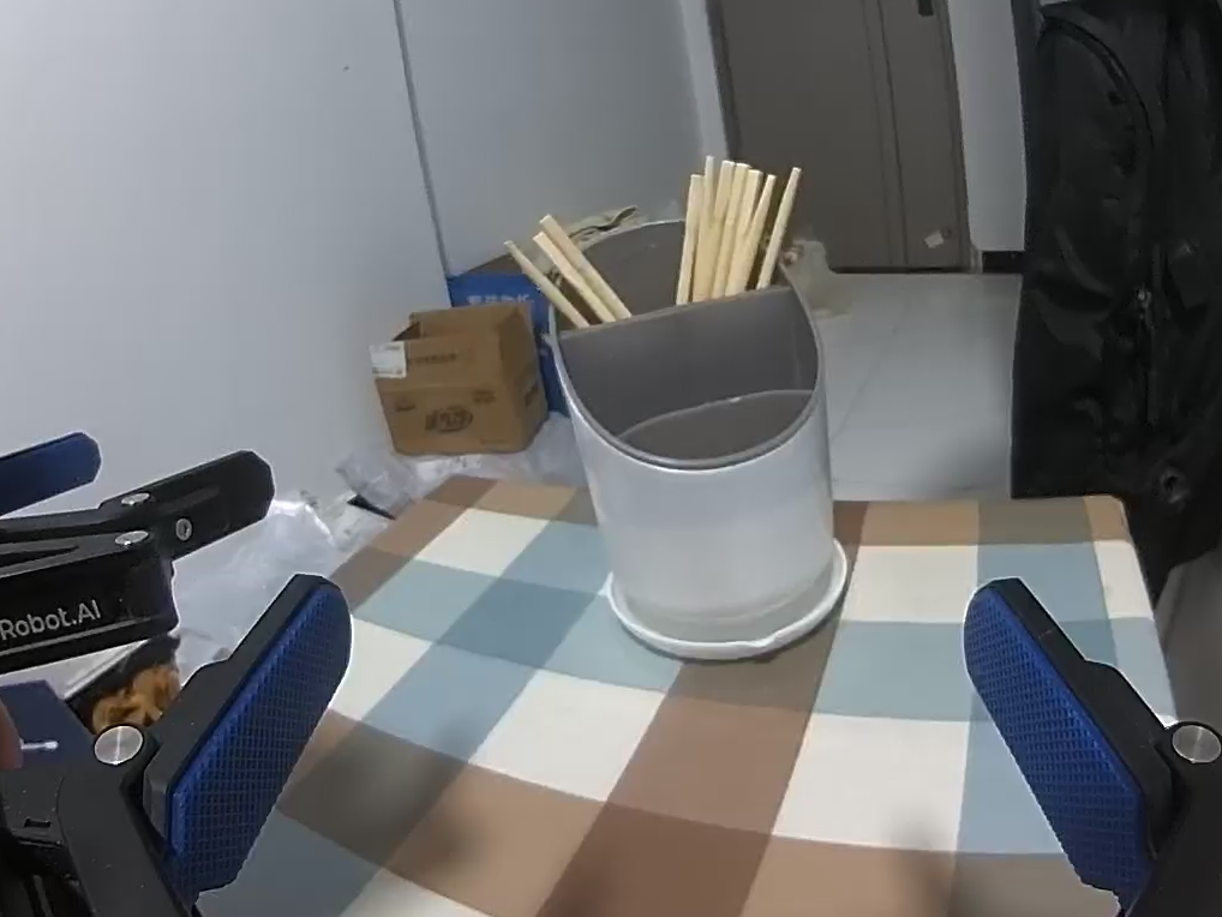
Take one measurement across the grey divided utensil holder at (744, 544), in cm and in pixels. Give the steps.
True span: about 20.5 cm
Opposite edges: (659, 224), (755, 655)
Span in the image = sqrt((755 - 659)^2 + (655 - 224)^2) = 442 px
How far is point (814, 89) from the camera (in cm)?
243.7
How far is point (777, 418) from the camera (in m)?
0.298
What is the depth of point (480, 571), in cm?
40.8
